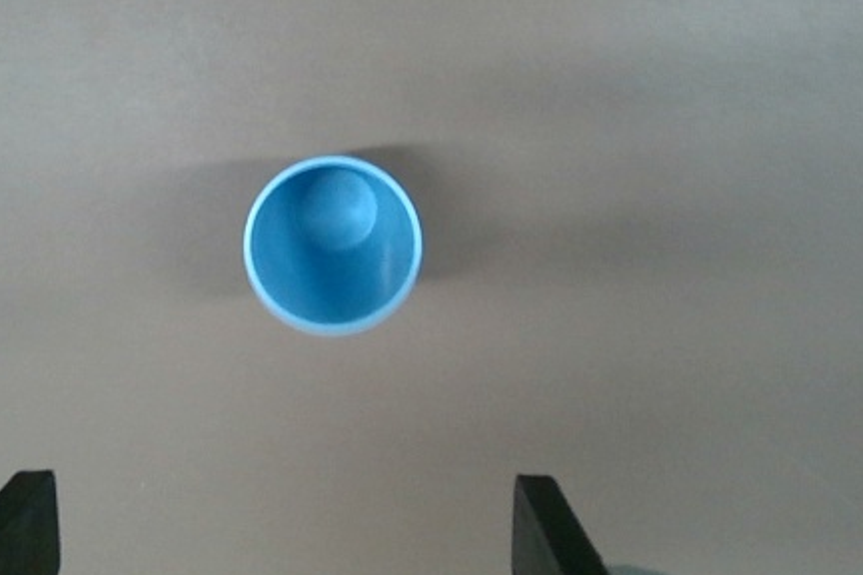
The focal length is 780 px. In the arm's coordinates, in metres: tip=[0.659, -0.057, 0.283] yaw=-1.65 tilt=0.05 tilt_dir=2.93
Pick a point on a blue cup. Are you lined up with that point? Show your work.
Blue cup: pixel (334, 228)
Going straight down, the gripper lands at: (313, 315)
Error right in the image ≈ 0.008 m
Error up in the image ≈ 0.023 m
Image right, in the arm's axes = (cos(yaw), sin(yaw)) = (cos(-1.65), sin(-1.65)) = (-0.079, -0.997)
Image up, in the arm's axes = (-sin(yaw), cos(yaw)) = (0.997, -0.079)
Move = error right × image right + error up × image up = 0.008 × (-0.079, -0.997) + 0.023 × (0.997, -0.079) = (0.022, -0.010) m
Goal = tip + move = (0.659, -0.057) + (0.022, -0.010) = (0.681, -0.067) m
Distance to move = √(0.022² + (-0.010)²) = 0.024 m
Lined up (within 0.02 m)? 0.024 ≥ 0.02, so no
